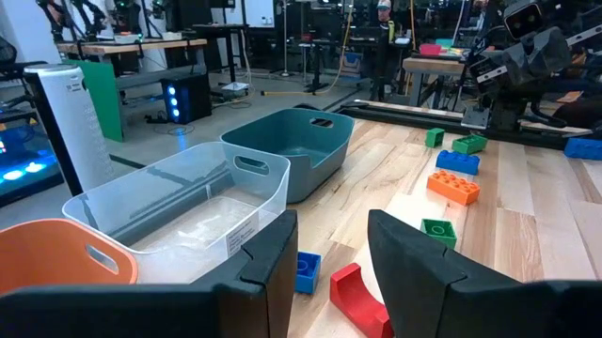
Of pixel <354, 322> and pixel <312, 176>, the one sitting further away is pixel <312, 176>.
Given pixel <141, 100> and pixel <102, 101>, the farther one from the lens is pixel <141, 100>.
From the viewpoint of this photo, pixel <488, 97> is 64 cm away.
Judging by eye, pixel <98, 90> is 241 cm from the camera.
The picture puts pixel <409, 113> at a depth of 74 cm.
